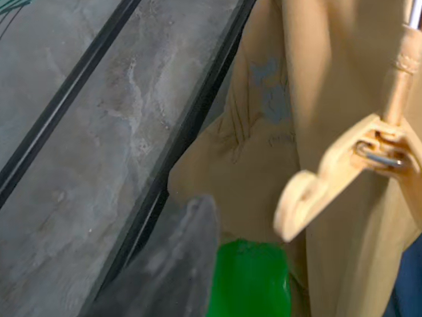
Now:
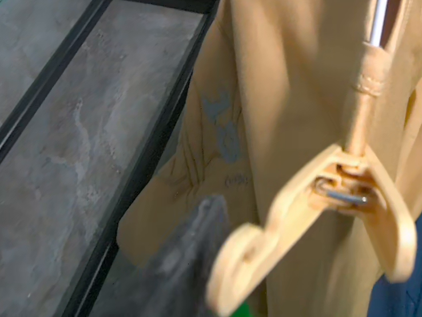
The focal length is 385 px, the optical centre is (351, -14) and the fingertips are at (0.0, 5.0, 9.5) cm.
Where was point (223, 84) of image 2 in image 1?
[271, 50]
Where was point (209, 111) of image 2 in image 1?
[256, 75]
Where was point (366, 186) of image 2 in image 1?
[401, 151]
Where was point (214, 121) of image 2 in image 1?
[260, 84]
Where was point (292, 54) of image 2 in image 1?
[334, 28]
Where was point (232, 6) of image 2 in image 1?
out of view
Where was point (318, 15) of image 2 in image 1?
out of view
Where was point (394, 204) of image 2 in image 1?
out of view
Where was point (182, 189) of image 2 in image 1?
[228, 145]
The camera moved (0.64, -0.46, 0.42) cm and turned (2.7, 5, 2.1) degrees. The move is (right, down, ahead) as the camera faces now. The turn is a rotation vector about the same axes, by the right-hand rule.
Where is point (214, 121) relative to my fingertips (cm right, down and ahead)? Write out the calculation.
Same point in image 1: (260, 84)
Lens distortion: small, but non-square pixels can throw off triangulation
Depth by eye ≈ 27.0 cm
Right of the camera ≈ -9.6 cm
Down from the camera ≈ 8.9 cm
Offset = (right, down, depth) - fingertips = (-9.6, 8.9, 27.0) - (0.0, 5.0, 9.5) = (-9.6, 3.9, 17.5) cm
Would closing now pinch that exact spot? no
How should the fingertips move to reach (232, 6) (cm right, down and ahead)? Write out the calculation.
Same point in image 1: out of view, so can't triangulate
Depth by eye ≈ 25.7 cm
Right of the camera = (x - centre x) * depth / focal length = (232 - 351) * 25.7 / 385 = -7.9 cm
Down from the camera = (y - centre y) * depth / focal length = (6 - (-14)) * 25.7 / 385 = 1.3 cm
Offset = (right, down, depth) - fingertips = (-7.9, 1.3, 25.7) - (0.0, 5.0, 9.5) = (-7.9, -3.7, 16.2) cm
Would closing now pinch that exact spot? no
